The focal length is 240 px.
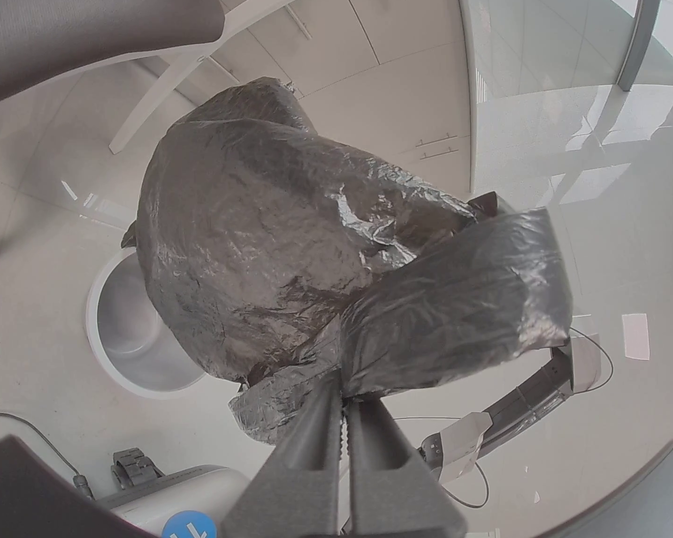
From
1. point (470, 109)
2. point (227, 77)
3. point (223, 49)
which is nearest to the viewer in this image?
point (223, 49)

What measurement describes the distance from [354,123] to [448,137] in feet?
1.094

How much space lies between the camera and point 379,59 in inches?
18.18

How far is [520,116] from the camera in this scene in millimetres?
993

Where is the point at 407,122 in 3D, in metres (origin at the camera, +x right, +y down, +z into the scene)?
(0.224, -0.460, 0.670)

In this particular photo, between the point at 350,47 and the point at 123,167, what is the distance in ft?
1.998

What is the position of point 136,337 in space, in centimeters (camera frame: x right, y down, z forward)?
(-41.5, 14.9, 41.2)

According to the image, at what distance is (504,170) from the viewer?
0.999 m

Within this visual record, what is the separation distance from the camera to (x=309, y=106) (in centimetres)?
61.4

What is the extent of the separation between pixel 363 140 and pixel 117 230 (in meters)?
0.761

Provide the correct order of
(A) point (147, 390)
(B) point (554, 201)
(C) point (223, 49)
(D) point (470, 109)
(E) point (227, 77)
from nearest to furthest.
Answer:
1. (A) point (147, 390)
2. (C) point (223, 49)
3. (E) point (227, 77)
4. (D) point (470, 109)
5. (B) point (554, 201)

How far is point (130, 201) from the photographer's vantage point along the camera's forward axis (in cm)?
45.2

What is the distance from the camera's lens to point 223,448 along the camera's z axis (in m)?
0.552

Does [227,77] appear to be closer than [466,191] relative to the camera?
Yes

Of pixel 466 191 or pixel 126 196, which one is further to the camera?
pixel 466 191

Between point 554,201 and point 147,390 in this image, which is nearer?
point 147,390

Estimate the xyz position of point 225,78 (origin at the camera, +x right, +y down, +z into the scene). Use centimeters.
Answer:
(-30.0, -50.1, 49.9)

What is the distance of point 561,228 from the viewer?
82.9 centimetres

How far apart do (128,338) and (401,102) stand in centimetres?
90.0

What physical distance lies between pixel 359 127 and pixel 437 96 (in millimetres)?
260

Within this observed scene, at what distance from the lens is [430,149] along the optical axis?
784 mm

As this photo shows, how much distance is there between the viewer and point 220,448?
546 millimetres

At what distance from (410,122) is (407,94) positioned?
0.113 metres
